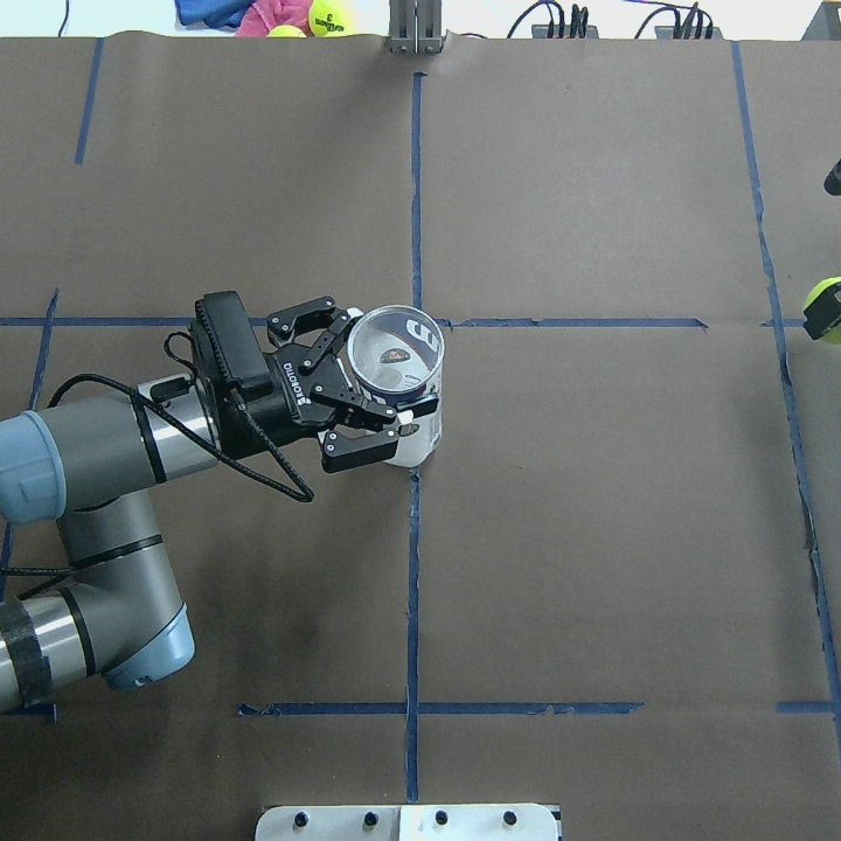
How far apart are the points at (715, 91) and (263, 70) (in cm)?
56.5
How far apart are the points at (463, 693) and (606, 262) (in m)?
0.495
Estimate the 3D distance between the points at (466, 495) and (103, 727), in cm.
40.2
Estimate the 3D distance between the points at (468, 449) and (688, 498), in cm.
22.8
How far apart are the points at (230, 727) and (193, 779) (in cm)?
5.3
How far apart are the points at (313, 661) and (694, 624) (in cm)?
36.6
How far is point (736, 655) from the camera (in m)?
0.777
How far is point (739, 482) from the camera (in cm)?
83.5
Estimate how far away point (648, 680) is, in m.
0.766
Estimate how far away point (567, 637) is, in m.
0.782
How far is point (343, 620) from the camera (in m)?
0.784
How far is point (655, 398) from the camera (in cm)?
86.6
